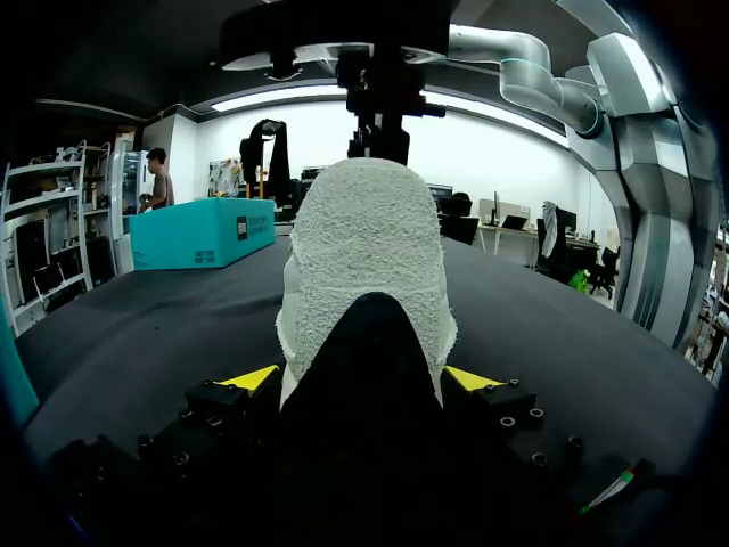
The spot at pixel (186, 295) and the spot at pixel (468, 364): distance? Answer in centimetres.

Just about 34.5 centimetres.

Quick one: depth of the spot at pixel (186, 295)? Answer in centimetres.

Roughly 27.0 centimetres.

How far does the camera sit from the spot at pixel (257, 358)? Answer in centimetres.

Maybe 16.0 centimetres.

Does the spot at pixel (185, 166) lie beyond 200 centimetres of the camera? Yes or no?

yes

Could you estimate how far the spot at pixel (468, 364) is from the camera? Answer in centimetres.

Approximately 15.6 centimetres.

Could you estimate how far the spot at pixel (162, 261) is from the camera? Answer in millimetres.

About 399 millimetres from the camera.

